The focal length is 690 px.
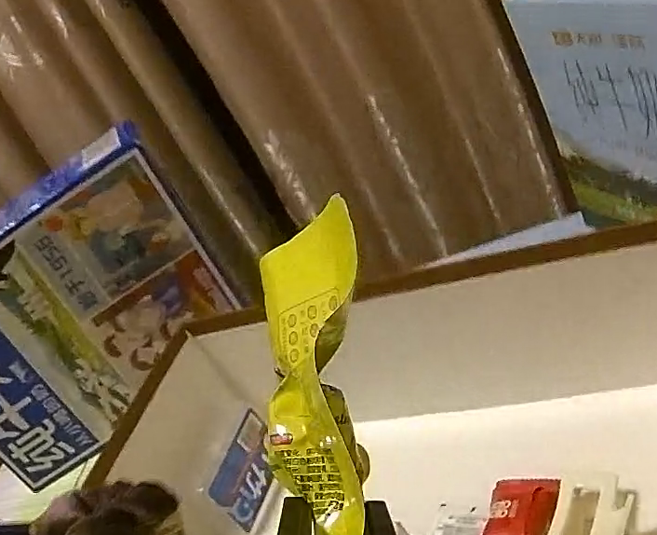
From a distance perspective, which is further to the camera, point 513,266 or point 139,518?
point 513,266

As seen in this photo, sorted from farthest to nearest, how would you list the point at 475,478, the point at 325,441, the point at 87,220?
the point at 87,220, the point at 475,478, the point at 325,441

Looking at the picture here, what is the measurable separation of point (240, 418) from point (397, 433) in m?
0.108

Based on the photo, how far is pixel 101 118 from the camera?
5.014 ft

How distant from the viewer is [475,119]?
4.747ft

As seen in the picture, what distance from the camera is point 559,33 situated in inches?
16.91

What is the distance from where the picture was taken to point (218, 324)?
0.468m

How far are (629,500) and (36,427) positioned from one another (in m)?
0.501

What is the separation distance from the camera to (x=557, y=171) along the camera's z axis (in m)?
1.396

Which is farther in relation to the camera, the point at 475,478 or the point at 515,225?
the point at 515,225

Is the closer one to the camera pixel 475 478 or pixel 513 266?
pixel 513 266

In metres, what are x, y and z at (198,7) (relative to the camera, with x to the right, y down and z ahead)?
(-0.264, -0.537, 1.349)

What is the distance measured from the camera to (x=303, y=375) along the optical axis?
0.420 feet

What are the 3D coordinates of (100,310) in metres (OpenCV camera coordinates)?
(-0.194, 0.034, 0.570)

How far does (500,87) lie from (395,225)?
0.428 metres

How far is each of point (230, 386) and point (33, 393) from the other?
207 mm

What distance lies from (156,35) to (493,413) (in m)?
1.260

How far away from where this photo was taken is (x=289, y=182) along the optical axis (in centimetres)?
154.4

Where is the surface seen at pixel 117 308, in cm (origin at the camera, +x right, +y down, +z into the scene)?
(-17.9, 3.2, 57.5)

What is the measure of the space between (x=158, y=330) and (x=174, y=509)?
363 mm

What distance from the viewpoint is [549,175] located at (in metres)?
1.403

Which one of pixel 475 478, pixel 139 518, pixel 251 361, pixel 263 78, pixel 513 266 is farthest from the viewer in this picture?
pixel 263 78

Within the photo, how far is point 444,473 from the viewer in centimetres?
41.2
